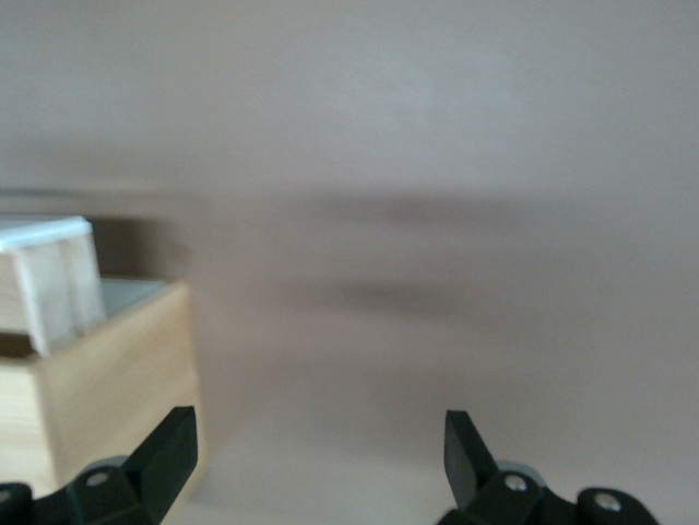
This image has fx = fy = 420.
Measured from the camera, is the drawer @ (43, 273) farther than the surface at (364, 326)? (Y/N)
N
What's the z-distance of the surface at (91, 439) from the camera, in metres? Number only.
0.351
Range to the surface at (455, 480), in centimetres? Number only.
13.1
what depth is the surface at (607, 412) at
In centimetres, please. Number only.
44.6
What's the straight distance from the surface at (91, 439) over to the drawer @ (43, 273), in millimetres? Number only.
143
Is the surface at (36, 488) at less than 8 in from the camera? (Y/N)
N
